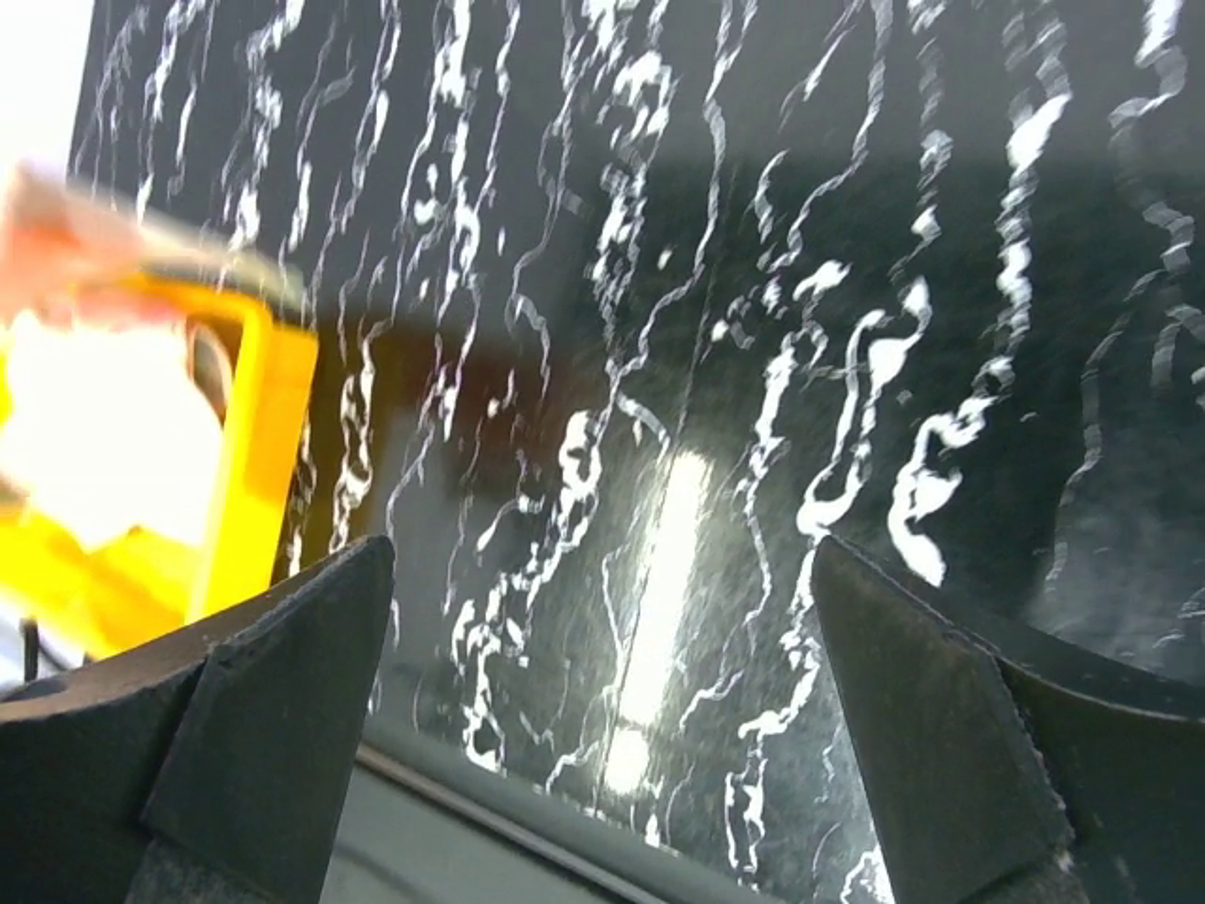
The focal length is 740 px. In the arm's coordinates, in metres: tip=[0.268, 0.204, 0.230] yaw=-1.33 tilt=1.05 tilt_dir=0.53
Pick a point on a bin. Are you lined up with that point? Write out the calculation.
Bin: at (260, 473)
Where the gripper would land if it went straight down: (813, 546)
Gap right in the image ≈ -0.326 m
Gap up in the image ≈ 0.045 m
Image right, in the arm's axes = (cos(yaw), sin(yaw)) = (cos(-1.33), sin(-1.33)) = (0.238, -0.971)
Image up, in the arm's axes = (-sin(yaw), cos(yaw)) = (0.971, 0.238)
Move = gap right × image right + gap up × image up = -0.326 × (0.238, -0.971) + 0.045 × (0.971, 0.238) = (-0.034, 0.327) m
Goal = tip + move = (0.268, 0.204) + (-0.034, 0.327) = (0.234, 0.531) m
Length of the move = √((-0.034)² + 0.327²) = 0.329 m
Lined up (within 0.02 m)? 0.329 ≥ 0.02, so no
